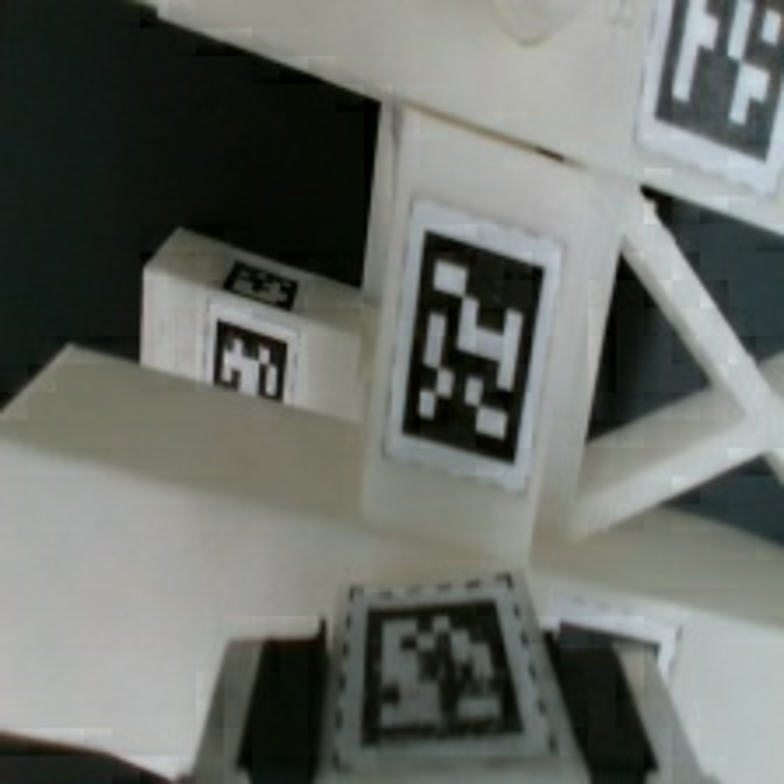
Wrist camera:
**Exceeds 0.5 inches in width: the square tag @ (477,299)? Answer yes or no.**
Yes.

**The square tag @ (477,299) — depth? (Unit: inches)**
3.5

